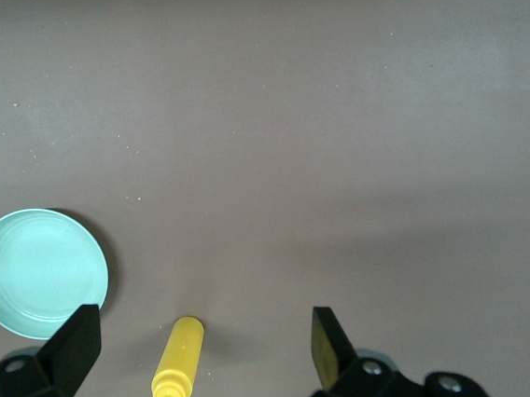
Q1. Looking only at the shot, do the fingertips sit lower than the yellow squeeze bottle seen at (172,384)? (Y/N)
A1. N.

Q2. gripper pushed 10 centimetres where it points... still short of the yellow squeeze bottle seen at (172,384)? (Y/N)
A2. Y.

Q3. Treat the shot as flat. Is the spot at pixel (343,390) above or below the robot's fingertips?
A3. Below.

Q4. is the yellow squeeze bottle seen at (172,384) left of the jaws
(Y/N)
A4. Y.

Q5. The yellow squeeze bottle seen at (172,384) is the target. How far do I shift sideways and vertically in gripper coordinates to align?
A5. 5.6 centimetres left, 19.3 centimetres down.

